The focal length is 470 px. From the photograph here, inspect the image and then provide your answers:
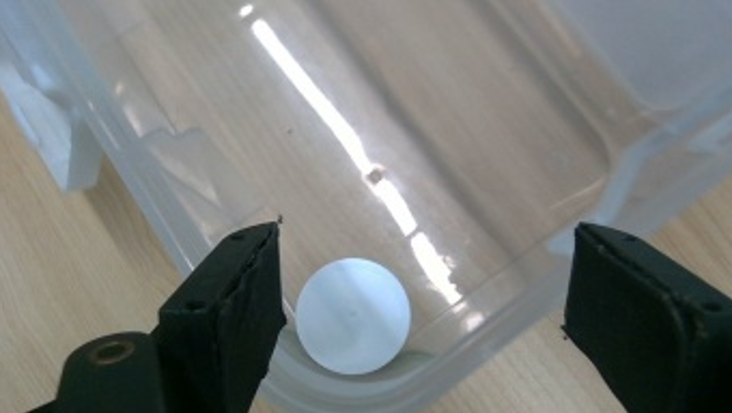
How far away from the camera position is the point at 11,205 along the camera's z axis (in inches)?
9.03

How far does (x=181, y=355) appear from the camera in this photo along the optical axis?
0.219 ft

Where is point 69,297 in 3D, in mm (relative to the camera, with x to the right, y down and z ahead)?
(-136, 42, 219)

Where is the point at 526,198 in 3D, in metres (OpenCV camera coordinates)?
(0.079, -0.004, 0.228)

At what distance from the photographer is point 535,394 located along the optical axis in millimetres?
206

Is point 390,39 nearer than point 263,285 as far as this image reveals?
No

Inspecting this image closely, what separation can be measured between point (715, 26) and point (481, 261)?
7.38 inches

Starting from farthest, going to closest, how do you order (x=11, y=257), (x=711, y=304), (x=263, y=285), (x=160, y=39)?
(x=160, y=39) > (x=11, y=257) > (x=263, y=285) > (x=711, y=304)

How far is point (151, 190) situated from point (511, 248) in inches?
6.27

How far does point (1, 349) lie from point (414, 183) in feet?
0.667

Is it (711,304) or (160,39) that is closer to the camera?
(711,304)

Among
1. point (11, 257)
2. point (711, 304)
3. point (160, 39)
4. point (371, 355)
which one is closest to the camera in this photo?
point (711, 304)

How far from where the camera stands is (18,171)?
234mm

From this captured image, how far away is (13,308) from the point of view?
8.58 inches

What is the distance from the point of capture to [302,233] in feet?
0.737

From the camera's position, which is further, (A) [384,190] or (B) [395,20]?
(B) [395,20]

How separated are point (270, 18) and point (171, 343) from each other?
22.3 centimetres

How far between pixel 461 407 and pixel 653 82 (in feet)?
0.638

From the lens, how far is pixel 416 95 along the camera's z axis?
24.2 cm

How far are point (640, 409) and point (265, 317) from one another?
6.6 centimetres

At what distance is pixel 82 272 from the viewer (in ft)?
0.726

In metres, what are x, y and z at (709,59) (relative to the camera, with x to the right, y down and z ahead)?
(0.186, -0.080, 0.246)

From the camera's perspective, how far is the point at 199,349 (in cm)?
6.6
